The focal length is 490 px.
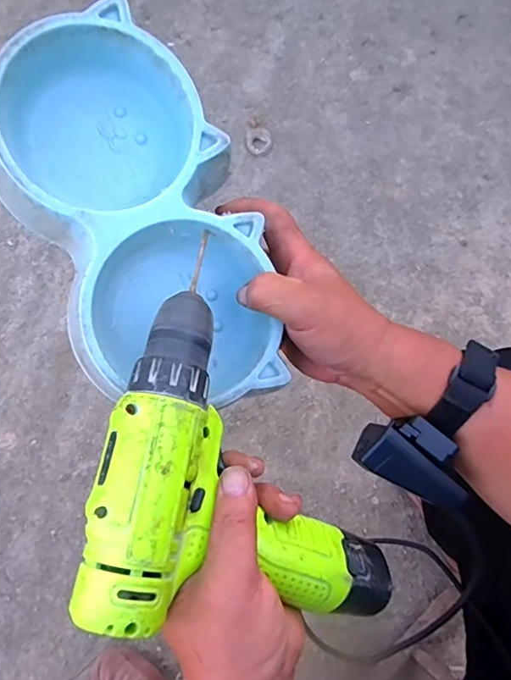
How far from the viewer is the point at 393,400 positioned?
0.336m

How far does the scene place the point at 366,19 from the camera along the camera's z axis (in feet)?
4.023

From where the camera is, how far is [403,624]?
0.741 metres

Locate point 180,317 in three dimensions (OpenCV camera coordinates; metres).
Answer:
(-0.043, -0.013, 0.280)

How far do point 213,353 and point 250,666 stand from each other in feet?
0.625

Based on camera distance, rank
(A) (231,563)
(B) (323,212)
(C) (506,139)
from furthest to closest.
(C) (506,139), (B) (323,212), (A) (231,563)

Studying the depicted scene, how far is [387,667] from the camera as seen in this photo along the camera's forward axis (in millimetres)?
722

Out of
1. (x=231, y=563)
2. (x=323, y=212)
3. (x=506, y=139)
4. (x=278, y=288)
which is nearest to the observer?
(x=231, y=563)

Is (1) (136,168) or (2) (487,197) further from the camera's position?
(2) (487,197)

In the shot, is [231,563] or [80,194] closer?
[231,563]

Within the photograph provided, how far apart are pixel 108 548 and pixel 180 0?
4.470 ft

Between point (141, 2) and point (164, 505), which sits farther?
point (141, 2)

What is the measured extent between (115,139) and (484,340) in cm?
82.4

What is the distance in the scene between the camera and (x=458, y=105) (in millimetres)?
1159

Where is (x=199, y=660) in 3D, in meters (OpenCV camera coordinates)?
(-0.029, 0.163, 0.245)

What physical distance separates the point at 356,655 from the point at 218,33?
1326 millimetres

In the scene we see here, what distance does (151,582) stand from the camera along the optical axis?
23.2 centimetres

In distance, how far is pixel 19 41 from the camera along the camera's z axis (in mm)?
278

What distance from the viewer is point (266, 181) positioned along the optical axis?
1.058 m

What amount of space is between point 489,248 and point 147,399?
0.973 metres

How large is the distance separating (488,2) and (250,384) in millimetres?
1430

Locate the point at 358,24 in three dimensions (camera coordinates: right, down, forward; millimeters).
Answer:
(254, -784, 1224)

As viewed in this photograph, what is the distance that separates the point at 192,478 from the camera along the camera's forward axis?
261 mm
